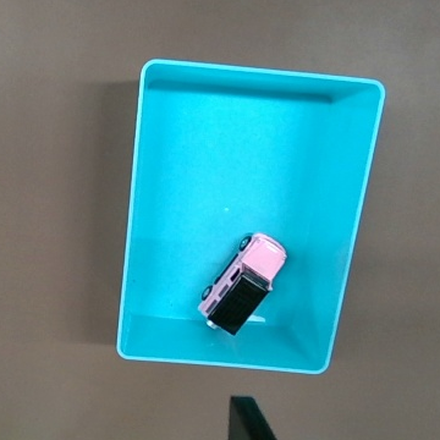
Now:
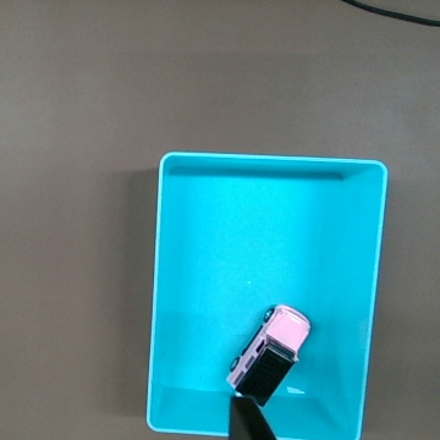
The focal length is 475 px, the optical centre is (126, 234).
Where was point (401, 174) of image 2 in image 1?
[393, 99]
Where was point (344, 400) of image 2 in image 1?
[315, 329]
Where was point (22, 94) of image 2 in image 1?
out of view
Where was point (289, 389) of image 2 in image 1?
[260, 317]
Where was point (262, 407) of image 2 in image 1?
[233, 335]
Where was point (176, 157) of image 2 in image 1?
[159, 65]
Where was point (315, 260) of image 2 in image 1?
[297, 188]
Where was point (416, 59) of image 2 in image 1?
out of view
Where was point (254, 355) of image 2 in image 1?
[228, 283]
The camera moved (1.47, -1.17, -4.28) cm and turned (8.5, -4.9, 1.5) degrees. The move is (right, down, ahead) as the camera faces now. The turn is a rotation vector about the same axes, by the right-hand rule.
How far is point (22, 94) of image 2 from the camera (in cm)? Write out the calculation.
Match in image 1: out of view, so can't triangulate
Depth by eye ≈ 61.8 cm
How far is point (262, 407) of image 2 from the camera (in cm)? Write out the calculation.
Match in image 1: (233, 335)
Lens distortion: small
Without the rotation = (233, 335) rotated by (-8.5, 4.9, -1.5) degrees = (286, 412)
Shift in x = 286 - 262 = 24 px
Pixels from centre = 286 - 126 = 160 px
Depth = (focal length × move right - pixels from centre × move ahead) / shift = (475 × 1.47 - 160 × (-4.28)) / 24 = (698.25 - (-684.8)) / 24 = 1383.05 / 24 = 57.6 cm
